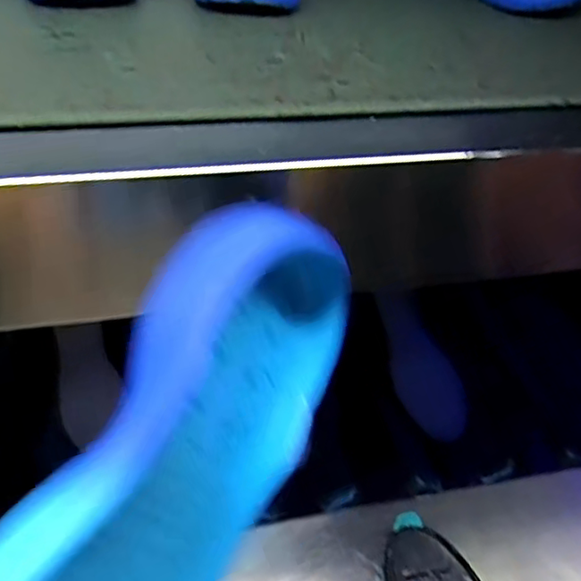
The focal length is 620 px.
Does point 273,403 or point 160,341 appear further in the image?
point 273,403

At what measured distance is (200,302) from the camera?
23.8 cm

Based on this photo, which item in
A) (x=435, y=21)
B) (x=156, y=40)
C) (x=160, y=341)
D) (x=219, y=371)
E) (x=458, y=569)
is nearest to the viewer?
(x=160, y=341)

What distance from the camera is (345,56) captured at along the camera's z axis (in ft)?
1.34

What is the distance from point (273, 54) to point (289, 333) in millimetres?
211

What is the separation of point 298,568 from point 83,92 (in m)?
0.46

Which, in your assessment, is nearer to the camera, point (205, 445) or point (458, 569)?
point (205, 445)

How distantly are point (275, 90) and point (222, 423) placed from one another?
20.1cm

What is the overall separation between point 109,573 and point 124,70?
0.892ft

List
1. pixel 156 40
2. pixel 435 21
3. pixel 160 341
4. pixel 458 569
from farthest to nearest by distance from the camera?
1. pixel 458 569
2. pixel 435 21
3. pixel 156 40
4. pixel 160 341

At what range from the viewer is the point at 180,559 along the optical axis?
10.09 inches

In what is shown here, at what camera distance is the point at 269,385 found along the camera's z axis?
27.9 cm

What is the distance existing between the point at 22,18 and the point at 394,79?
252 mm

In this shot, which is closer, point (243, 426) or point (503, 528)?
point (243, 426)

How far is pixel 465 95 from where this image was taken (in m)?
0.38

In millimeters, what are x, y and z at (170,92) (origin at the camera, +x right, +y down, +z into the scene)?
(-69, -113, 345)

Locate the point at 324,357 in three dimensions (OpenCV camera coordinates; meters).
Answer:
(0.015, 0.030, 0.285)

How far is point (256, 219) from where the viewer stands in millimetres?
257

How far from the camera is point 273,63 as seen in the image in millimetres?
390

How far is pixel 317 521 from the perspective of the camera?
617mm

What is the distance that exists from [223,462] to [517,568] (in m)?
0.46

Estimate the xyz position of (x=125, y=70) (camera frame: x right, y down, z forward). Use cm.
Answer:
(-9.9, -13.2, 36.2)

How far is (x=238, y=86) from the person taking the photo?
1.174 ft
